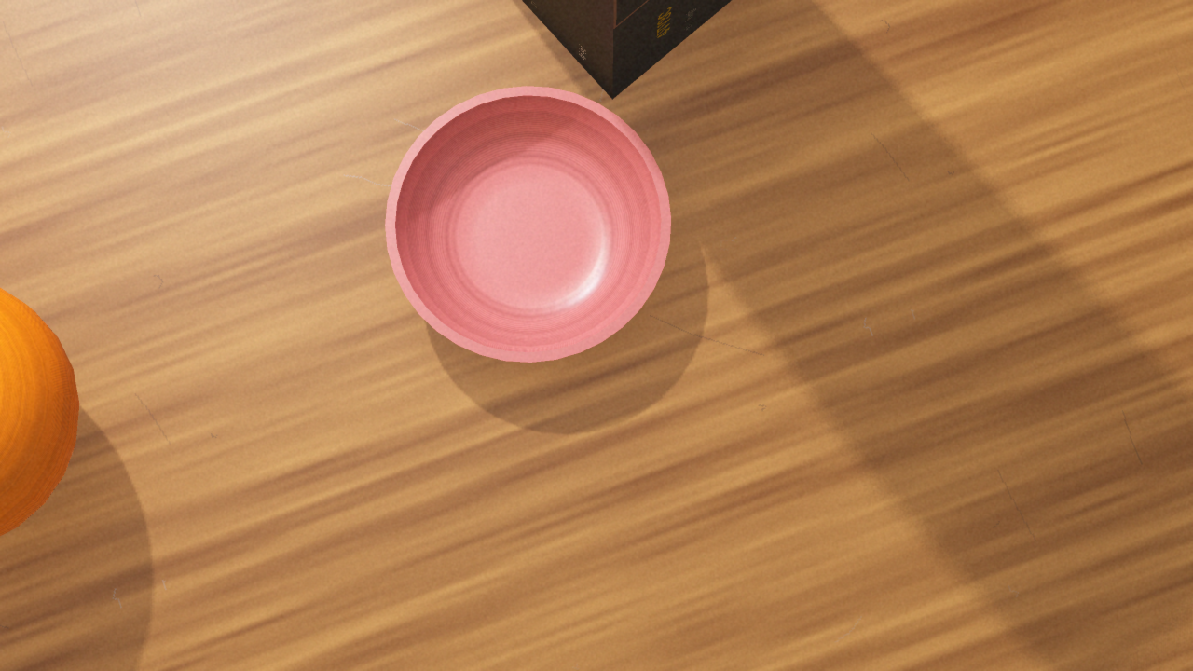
| est. distance the spot at pixel (802,151) to the bowl @ (527,224) | 8.9 cm |
| sensor-to-spot at pixel (2,446) distance | 58.7 cm |
| sensor-to-spot at pixel (599,112) distance | 65.1 cm |
